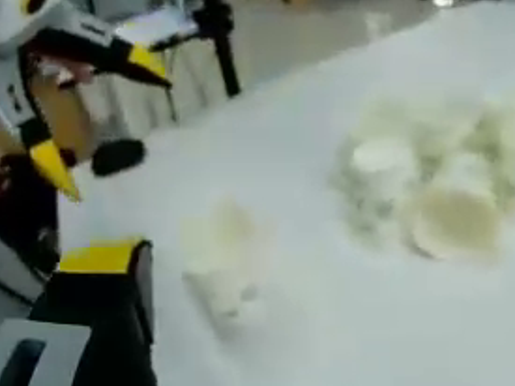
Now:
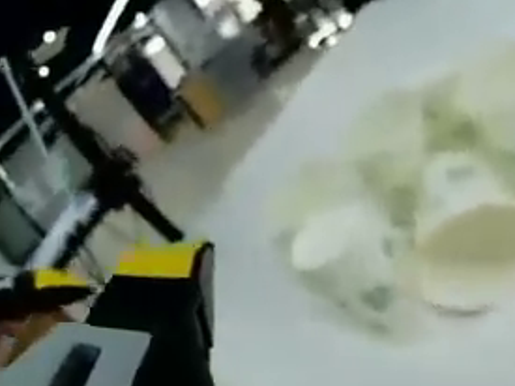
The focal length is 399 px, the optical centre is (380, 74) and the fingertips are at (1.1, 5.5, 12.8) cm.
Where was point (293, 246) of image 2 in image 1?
[355, 150]
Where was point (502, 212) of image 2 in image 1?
[486, 210]
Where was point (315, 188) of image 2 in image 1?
[385, 124]
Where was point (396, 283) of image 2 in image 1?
[398, 209]
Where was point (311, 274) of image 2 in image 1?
[355, 173]
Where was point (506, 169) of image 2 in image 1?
[499, 188]
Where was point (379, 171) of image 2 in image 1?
[425, 139]
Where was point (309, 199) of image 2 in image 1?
[378, 129]
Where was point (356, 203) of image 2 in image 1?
[408, 148]
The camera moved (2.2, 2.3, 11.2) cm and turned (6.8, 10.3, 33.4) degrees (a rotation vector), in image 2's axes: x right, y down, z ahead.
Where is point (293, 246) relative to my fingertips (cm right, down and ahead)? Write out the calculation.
Match in image 1: (355, 150)
Lens distortion: too large to triangulate
Depth ≈ 20.7 cm
Right of the camera ≈ -4.9 cm
Down from the camera ≈ 9.7 cm
Offset = (right, down, depth) − fingertips = (-4.9, 9.7, 20.7) − (1.1, 5.5, 12.8) = (-6.0, 4.2, 7.9) cm
Between the fingers? no
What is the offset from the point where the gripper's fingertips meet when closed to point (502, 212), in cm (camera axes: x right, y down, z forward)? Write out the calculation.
Match in image 1: (486, 210)
Lens distortion: too large to triangulate
Depth ≈ 17.7 cm
Right of the camera ≈ 5.9 cm
Down from the camera ≈ 6.6 cm
Offset = (right, down, depth) − fingertips = (5.9, 6.6, 17.7) − (1.1, 5.5, 12.8) = (4.8, 1.1, 4.9) cm
Between the fingers? no
